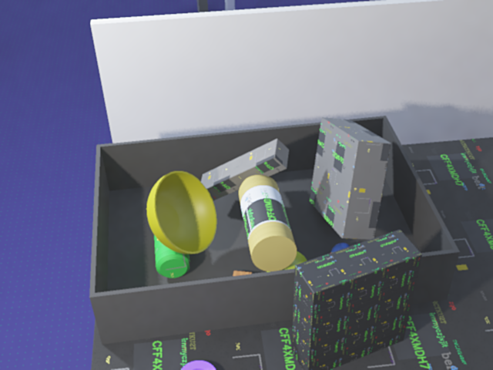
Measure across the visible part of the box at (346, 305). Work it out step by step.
Actual size ~ 19.8 cm
Edge pixels: (293, 324), (416, 281)
Size in pixels = sqrt((416 - 293)**2 + (324 - 281)**2) = 130 px
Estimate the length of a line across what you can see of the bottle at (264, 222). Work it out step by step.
Actual size ~ 7.3 cm
Edge pixels: (246, 228), (286, 216)
Size in pixels = sqrt((286 - 246)**2 + (228 - 216)**2) = 42 px
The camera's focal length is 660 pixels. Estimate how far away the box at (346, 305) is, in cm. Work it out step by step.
Distance from the camera = focal length * actual size / size in pixels = 660 * 19.8 / 130 = 100.5 cm
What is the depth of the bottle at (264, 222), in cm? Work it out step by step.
Distance from the camera = focal length * actual size / size in pixels = 660 * 7.3 / 42 = 114.7 cm
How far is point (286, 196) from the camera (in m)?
1.378
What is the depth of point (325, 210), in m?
1.244
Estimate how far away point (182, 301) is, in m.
1.067
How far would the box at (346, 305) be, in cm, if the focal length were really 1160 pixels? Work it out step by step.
Distance from the camera = focal length * actual size / size in pixels = 1160 * 19.8 / 130 = 176.7 cm
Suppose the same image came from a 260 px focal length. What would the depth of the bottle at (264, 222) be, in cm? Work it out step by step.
Distance from the camera = focal length * actual size / size in pixels = 260 * 7.3 / 42 = 45.2 cm
